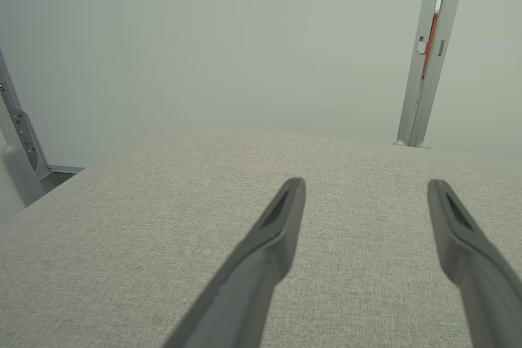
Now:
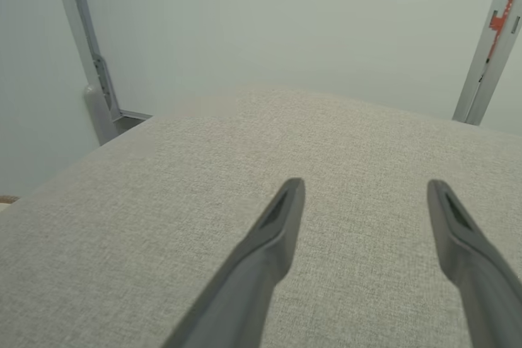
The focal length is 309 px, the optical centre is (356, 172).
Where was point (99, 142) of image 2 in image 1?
[25, 201]
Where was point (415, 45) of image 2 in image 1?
[351, 74]
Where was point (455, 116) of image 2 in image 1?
[398, 139]
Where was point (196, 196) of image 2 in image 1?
[116, 261]
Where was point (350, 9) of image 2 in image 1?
[283, 44]
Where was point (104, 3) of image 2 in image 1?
[23, 55]
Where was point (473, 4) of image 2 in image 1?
[399, 33]
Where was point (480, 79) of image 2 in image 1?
[416, 100]
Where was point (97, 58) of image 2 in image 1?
[18, 114]
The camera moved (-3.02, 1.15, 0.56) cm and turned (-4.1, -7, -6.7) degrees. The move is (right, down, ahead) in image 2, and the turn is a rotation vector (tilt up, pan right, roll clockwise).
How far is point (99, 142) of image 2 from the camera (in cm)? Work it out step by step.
In image 1: (25, 201)
Lens distortion: too large to triangulate
Depth: about 67.9 cm
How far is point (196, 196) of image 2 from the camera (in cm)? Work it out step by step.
In image 1: (116, 261)
Lens distortion: too large to triangulate
Depth: about 25.3 cm
